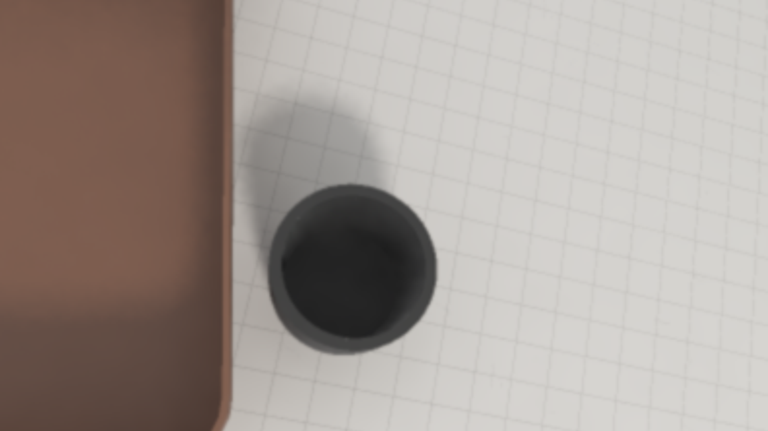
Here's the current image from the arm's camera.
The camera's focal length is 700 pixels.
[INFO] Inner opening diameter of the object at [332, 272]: 5 centimeters
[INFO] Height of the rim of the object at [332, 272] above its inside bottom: 4 centimeters
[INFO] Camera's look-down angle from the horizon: 71 degrees
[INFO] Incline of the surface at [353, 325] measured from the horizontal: 0 degrees
